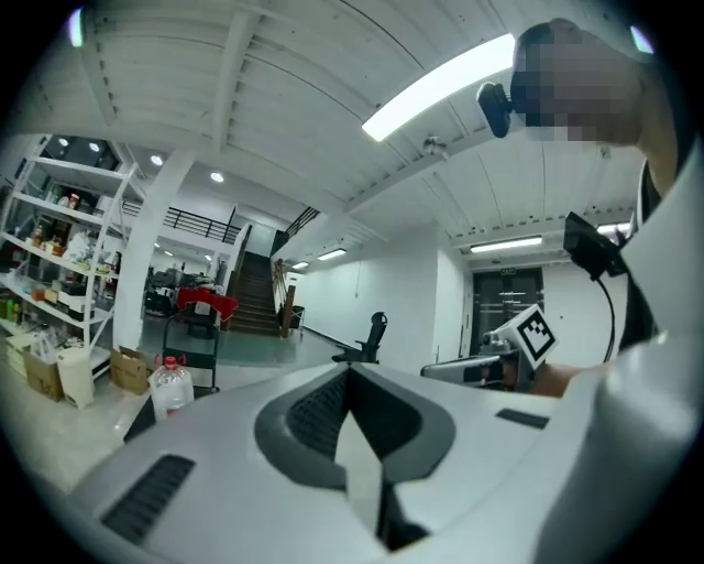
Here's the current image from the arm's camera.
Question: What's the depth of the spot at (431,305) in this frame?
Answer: It's 2.390 m away.

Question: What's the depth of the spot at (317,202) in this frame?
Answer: It's 2.308 m away.

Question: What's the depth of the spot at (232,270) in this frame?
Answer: It's 3.208 m away.

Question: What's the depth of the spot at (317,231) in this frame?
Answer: It's 3.406 m away.

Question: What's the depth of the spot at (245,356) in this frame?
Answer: It's 2.013 m away.

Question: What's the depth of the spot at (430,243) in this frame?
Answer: It's 2.623 m away.

